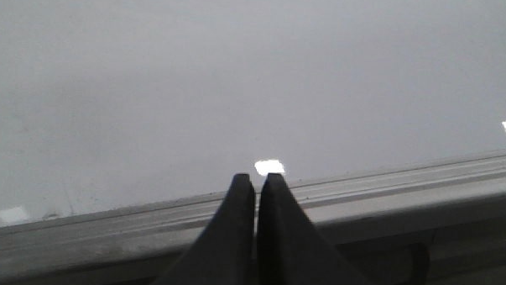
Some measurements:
State the distance between the gripper fingertips and the whiteboard at (241, 52). Reply in plain English.
=> approx 7.6 cm
